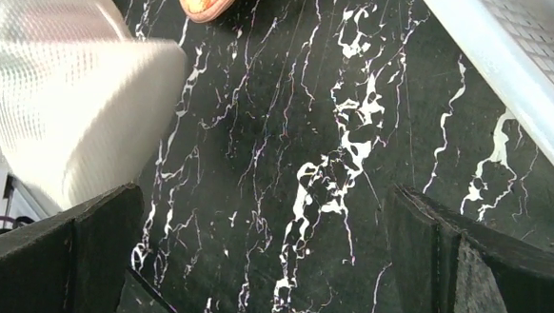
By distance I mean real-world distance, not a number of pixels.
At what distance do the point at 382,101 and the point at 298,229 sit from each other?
12.9cm

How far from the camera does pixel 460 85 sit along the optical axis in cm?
27.4

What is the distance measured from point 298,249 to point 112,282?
24.4cm

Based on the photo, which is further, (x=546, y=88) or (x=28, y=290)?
(x=546, y=88)

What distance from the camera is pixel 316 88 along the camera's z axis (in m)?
0.349

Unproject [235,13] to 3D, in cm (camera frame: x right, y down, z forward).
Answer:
(-4.2, -14.6, 41.8)

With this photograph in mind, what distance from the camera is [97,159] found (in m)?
0.276

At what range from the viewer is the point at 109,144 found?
11.01 inches

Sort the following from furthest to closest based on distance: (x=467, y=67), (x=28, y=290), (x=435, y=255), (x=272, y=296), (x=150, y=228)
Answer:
1. (x=150, y=228)
2. (x=272, y=296)
3. (x=467, y=67)
4. (x=435, y=255)
5. (x=28, y=290)

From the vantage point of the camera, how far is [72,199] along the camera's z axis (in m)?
0.272

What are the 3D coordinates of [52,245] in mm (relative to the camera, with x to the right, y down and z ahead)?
(-49, 19, 90)

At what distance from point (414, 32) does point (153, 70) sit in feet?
0.621

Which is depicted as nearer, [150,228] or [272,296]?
[272,296]

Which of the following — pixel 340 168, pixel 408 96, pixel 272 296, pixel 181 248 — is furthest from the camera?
pixel 181 248

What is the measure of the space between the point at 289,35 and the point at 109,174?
0.641ft

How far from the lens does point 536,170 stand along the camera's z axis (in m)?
0.244

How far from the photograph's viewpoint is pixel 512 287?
7.0 cm

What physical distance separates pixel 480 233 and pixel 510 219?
18.7 cm

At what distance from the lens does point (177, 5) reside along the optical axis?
481mm

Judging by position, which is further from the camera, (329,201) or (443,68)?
(329,201)

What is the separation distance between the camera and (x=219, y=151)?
423 millimetres

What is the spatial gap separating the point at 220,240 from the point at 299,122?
14.7 centimetres

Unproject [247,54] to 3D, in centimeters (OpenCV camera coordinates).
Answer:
(-3.0, -10.0, 40.4)
